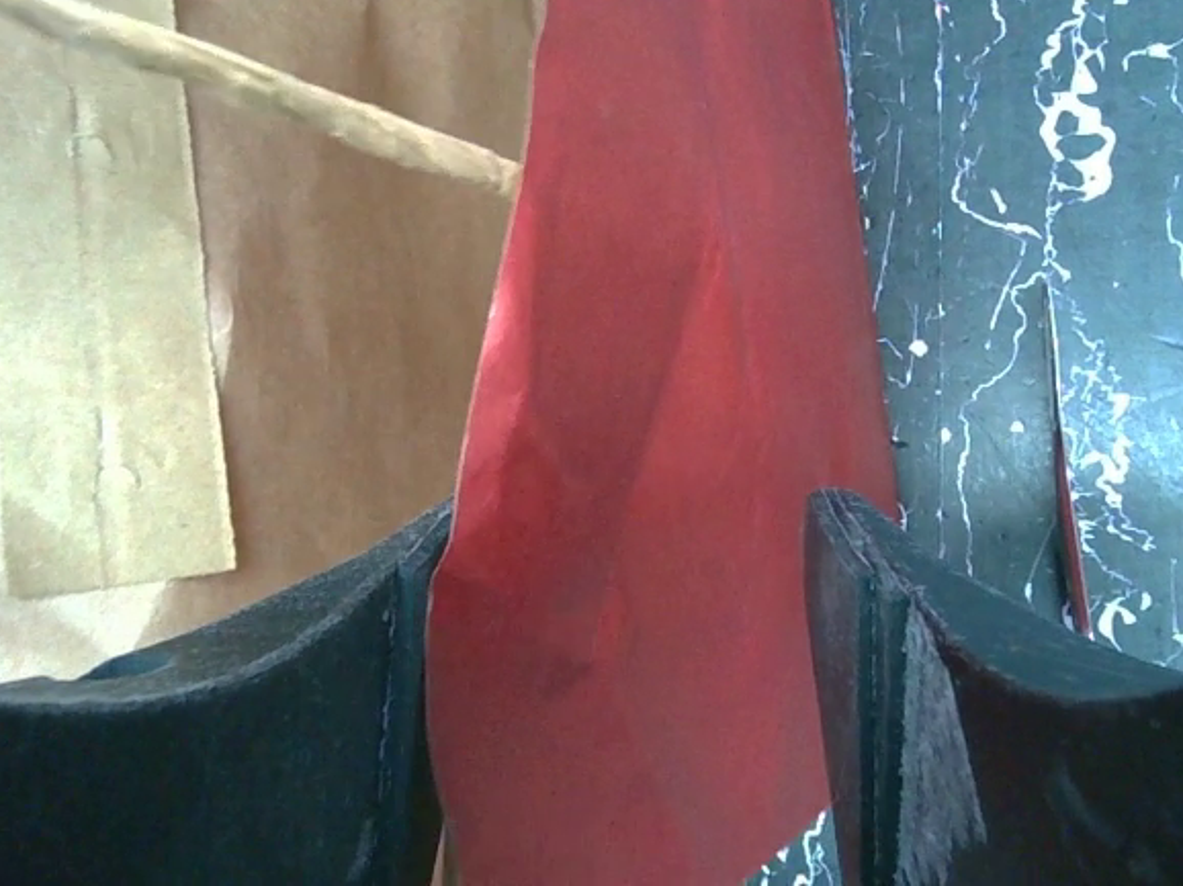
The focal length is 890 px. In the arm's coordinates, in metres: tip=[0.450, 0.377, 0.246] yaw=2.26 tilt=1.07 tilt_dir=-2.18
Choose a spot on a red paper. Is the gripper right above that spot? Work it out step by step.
Red paper: pixel (680, 375)
Going straight down, the gripper lands at: (647, 506)
Offset right in the image ≈ 0.001 m
Offset up in the image ≈ 0.024 m
Image right, in the arm's axes = (cos(yaw), sin(yaw)) = (cos(2.26), sin(2.26)) = (-0.636, 0.772)
Image up, in the arm's axes = (-sin(yaw), cos(yaw)) = (-0.772, -0.636)
Move = offset right * image right + offset up * image up = 0.001 * (-0.636, 0.772) + 0.024 * (-0.772, -0.636) = (-0.019, -0.014) m
Goal = tip + move = (0.450, 0.377) + (-0.019, -0.014) = (0.431, 0.363) m
Length of the move = sqrt((-0.019)^2 + (-0.014)^2) = 0.024 m
Lined up (within 0.02 m)? 0.024 >= 0.02, so no
